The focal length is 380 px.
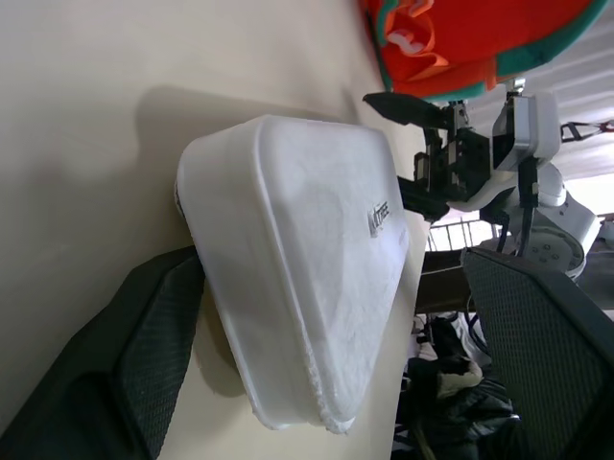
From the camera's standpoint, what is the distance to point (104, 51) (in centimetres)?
8.3

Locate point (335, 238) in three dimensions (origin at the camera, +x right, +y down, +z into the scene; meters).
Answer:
(0.008, 0.002, 0.102)

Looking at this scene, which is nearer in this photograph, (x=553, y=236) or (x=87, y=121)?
(x=87, y=121)

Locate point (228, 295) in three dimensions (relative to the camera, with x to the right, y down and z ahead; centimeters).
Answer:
(-1.8, 1.4, 8.5)

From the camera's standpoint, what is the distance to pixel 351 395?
91mm

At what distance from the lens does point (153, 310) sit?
0.216ft

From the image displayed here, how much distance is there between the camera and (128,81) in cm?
8.8

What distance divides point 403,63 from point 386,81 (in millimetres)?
27

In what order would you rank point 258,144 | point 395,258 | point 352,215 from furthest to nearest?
point 395,258 → point 352,215 → point 258,144

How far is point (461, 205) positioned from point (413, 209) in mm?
35

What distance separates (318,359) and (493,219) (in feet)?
0.811

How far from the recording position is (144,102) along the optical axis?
0.092 m

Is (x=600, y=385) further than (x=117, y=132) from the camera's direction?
No

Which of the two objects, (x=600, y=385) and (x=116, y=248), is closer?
(x=600, y=385)

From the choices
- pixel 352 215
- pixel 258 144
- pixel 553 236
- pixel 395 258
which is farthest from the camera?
pixel 553 236

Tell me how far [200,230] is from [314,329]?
1.29 inches

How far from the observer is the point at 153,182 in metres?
0.092

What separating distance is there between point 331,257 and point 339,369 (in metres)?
0.027

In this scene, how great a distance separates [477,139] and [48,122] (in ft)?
0.768

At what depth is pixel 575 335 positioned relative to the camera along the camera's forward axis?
0.198ft

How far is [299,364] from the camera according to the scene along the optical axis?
8.3 cm

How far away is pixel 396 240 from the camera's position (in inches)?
7.50

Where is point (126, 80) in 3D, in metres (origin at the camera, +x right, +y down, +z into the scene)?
(-0.042, -0.035, 0.088)
